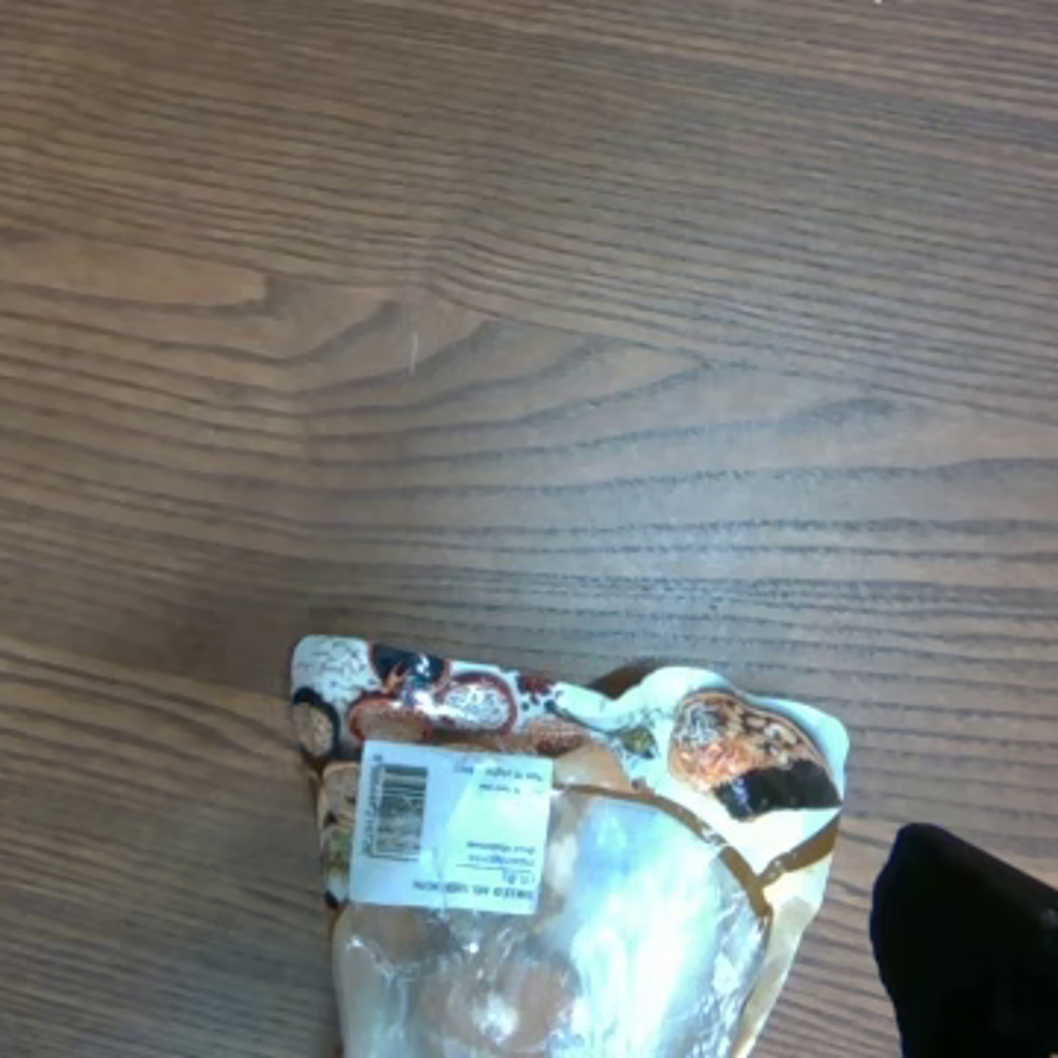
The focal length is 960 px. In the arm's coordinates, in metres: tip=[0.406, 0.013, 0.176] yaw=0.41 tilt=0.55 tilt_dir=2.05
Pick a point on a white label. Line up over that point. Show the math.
White label: at (451, 806)
Going straight down, the gripper lands at: (429, 717)
Offset right in the picture ≈ 0.006 m
Offset up in the picture ≈ -0.021 m
Picture right, in the arm's axes = (cos(yaw), sin(yaw)) = (cos(0.41), sin(0.41)) = (0.917, 0.399)
Picture up, in the arm's axes = (-sin(yaw), cos(yaw)) = (-0.399, 0.917)
Move = offset right * picture right + offset up * picture up = 0.006 * (0.917, 0.399) + (-0.021) * (-0.399, 0.917) = (0.014, -0.017) m
New position = tip + move = (0.406, 0.013) + (0.014, -0.017) = (0.420, -0.004) m
Distance to move = sqrt(0.014^2 + (-0.017)^2) = 0.022 m
Already lined up (within 0.02 m)? 0.022 >= 0.02, so no
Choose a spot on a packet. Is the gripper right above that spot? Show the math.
Packet: at (574, 836)
Going straight down, the gripper lands at: (429, 717)
Offset right in the picture ≈ 0.038 m
Offset up in the picture ≈ -0.030 m
Picture right, in the arm's axes = (cos(yaw), sin(yaw)) = (cos(0.41), sin(0.41)) = (0.917, 0.399)
Picture up, in the arm's axes = (-sin(yaw), cos(yaw)) = (-0.399, 0.917)
Move = offset right * picture right + offset up * picture up = 0.038 * (0.917, 0.399) + (-0.030) * (-0.399, 0.917) = (0.047, -0.012) m
New position = tip + move = (0.406, 0.013) + (0.047, -0.012) = (0.453, 0.001) m
Distance to move = sqrt(0.047^2 + (-0.012)^2) = 0.049 m
Lined up (within 0.02 m)? 0.049 >= 0.02, so no
